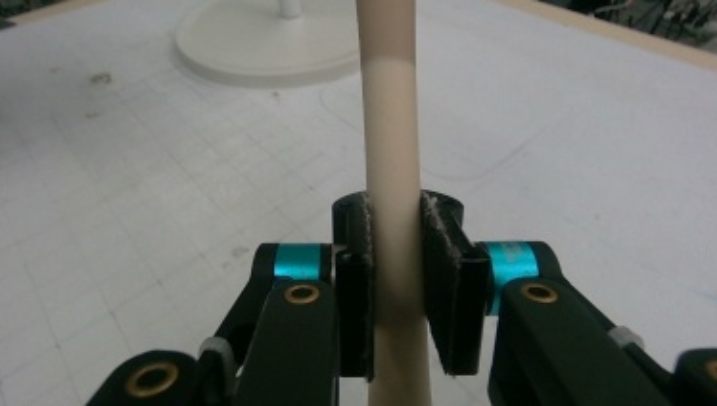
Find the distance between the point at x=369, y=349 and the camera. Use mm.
79 millimetres.

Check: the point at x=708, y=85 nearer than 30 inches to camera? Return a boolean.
True

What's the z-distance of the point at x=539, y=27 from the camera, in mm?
371 millimetres.

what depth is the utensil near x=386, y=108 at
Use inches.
3.7 inches.

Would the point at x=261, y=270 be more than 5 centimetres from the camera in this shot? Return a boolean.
True

